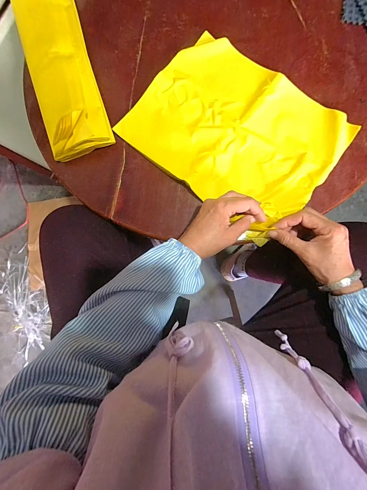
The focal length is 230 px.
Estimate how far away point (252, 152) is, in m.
0.39
